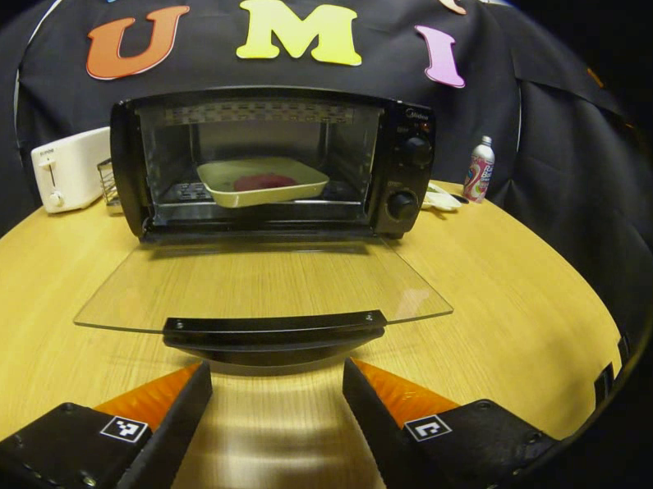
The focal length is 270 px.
Tell me the distance from the viewpoint to point (143, 406). In millimeters, please. 69
which is deeper point (232, 334) or point (342, 83) point (342, 83)
Which is the far one, point (121, 222) or point (106, 375)? point (121, 222)
I want to know how far point (100, 335) is from point (121, 222). In millimeters, please. 231
depth from camera for point (100, 335)
In millimeters, please. 141
How long would a straight line from point (342, 83) to point (106, 375) be, in millimeters? 803
